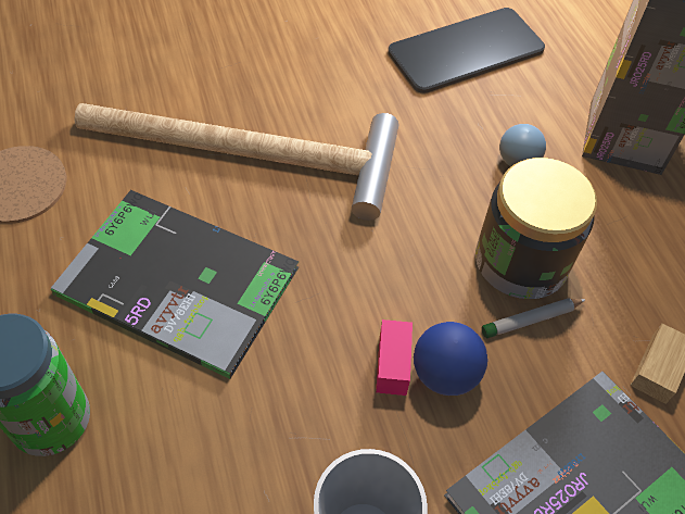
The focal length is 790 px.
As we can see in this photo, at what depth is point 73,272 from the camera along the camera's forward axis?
66.6 centimetres

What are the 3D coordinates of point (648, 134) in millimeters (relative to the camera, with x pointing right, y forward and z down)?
(279, 725, -112)

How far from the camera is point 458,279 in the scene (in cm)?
68.8

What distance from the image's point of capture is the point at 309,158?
733mm

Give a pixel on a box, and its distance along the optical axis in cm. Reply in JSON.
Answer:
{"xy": [664, 66], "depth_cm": 66.3}

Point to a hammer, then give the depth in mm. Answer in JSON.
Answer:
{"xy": [264, 147], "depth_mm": 735}

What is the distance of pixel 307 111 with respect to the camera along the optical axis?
79.3 cm

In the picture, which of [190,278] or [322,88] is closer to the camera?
[190,278]

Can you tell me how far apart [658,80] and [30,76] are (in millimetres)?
606

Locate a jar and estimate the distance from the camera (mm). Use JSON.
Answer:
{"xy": [535, 227], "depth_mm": 600}

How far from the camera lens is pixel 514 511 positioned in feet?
1.857

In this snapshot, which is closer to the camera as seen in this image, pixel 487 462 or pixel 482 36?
pixel 487 462

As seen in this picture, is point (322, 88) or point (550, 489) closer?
point (550, 489)

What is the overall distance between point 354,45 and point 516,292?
0.343m

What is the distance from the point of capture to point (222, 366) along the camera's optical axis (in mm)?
623

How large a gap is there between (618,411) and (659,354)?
6.0 centimetres

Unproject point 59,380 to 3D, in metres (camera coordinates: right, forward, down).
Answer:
(-0.191, 0.529, 0.083)

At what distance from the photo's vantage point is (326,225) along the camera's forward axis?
0.715 meters

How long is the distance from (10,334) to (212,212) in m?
0.246

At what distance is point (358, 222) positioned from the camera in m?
0.718

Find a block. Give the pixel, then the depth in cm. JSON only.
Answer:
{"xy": [394, 358], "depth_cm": 61.3}
